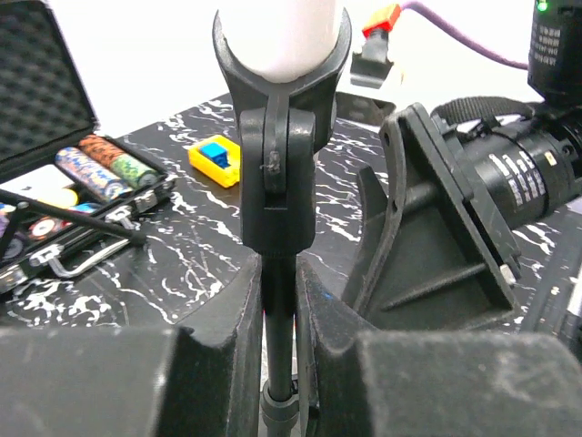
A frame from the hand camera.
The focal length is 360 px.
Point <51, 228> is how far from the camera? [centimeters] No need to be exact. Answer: Roughly 47 centimeters.
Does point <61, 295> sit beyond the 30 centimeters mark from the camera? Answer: Yes.
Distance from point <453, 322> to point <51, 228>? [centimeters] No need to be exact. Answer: Roughly 49 centimeters.
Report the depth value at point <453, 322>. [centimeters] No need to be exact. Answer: Roughly 16 centimeters.
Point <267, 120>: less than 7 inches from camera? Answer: Yes.
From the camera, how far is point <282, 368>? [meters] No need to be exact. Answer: Roughly 0.15 meters.
